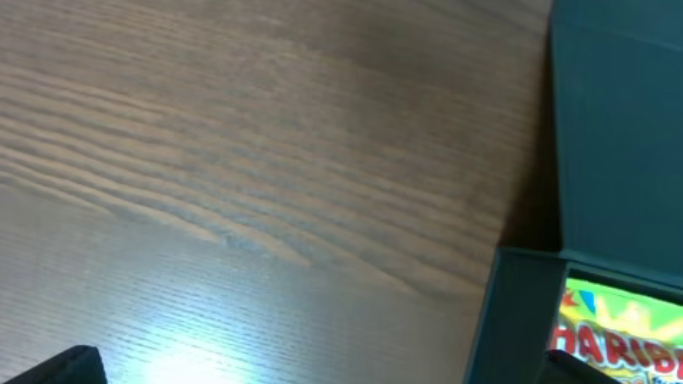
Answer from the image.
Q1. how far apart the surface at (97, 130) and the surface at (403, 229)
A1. 0.22 m.

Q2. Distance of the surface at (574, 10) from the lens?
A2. 0.34 m.

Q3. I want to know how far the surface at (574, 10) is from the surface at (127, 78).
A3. 0.31 m.

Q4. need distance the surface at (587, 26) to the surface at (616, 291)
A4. 0.18 m.

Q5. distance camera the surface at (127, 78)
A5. 0.31 m.

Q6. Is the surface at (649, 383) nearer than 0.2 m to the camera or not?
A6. No.

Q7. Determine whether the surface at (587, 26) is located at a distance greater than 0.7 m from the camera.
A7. No.

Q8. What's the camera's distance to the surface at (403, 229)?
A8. 0.32 m.

